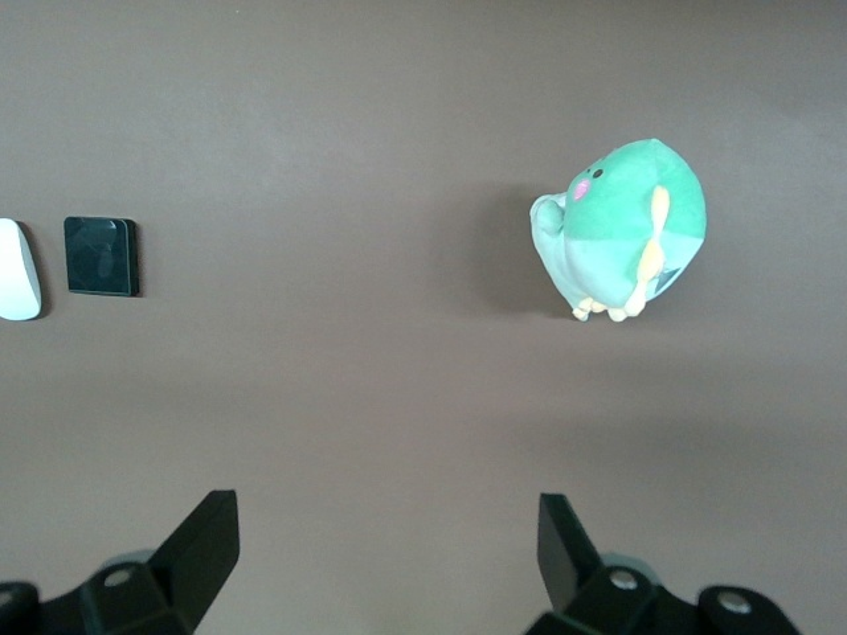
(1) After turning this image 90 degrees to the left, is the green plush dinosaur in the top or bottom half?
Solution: Top.
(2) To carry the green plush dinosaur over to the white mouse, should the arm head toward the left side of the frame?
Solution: Yes.
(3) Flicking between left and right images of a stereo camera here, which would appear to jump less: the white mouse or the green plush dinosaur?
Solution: The white mouse.
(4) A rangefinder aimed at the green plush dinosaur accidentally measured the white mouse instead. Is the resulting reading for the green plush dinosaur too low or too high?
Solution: Too high.
